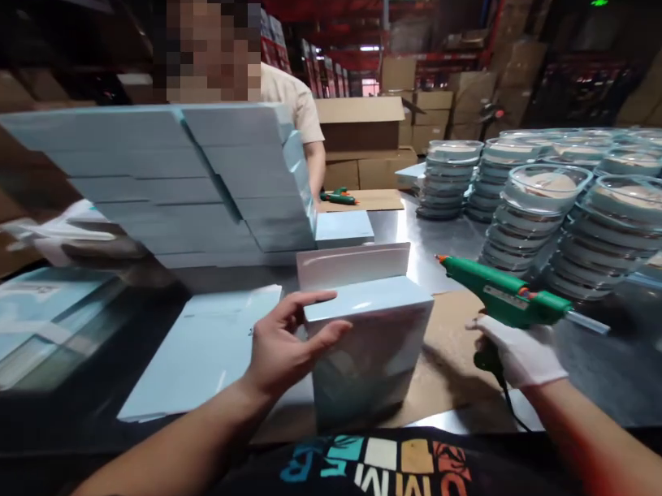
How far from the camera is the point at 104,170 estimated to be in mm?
552

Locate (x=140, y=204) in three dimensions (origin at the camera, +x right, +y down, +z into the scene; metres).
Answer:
(-0.378, -0.114, 0.599)

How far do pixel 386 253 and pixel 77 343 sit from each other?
2.339ft

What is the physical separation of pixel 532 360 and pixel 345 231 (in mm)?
496

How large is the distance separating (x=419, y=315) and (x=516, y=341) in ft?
0.373

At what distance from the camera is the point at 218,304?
619mm

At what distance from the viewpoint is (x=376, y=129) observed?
6.560 feet

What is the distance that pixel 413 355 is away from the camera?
29.9 cm

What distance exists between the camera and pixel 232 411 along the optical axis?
0.244m

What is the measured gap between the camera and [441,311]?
508mm

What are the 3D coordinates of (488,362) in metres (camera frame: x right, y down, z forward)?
(0.199, 0.195, 0.293)

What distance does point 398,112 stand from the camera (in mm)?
1806

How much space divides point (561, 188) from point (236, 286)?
0.916 metres

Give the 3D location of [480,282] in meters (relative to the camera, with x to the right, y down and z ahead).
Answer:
(0.189, 0.059, 0.299)

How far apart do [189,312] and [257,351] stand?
1.437 feet

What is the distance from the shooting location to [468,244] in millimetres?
794

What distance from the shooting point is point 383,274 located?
311 mm

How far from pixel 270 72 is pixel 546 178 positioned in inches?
34.33
